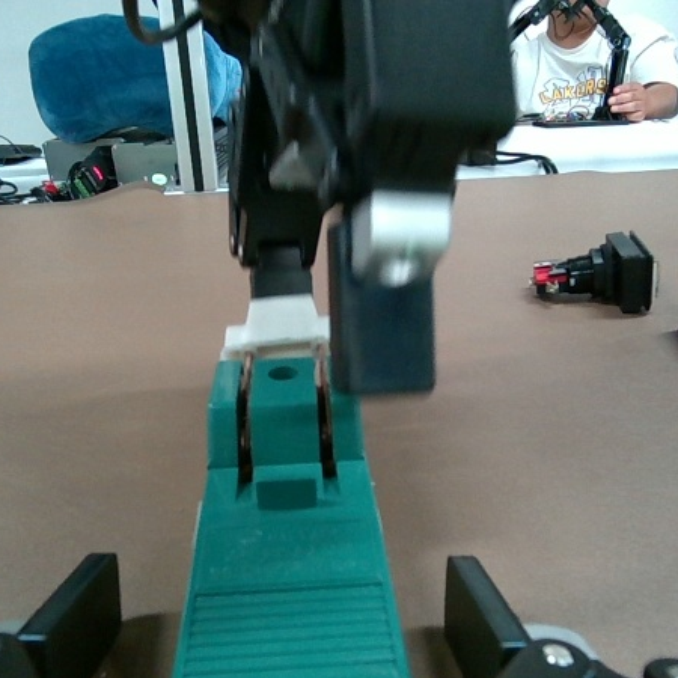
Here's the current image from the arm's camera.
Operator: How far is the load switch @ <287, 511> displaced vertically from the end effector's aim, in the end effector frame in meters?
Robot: 0.030 up
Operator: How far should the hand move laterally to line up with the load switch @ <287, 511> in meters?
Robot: 0.002 to the right
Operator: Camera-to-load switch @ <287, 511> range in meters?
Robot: 0.140
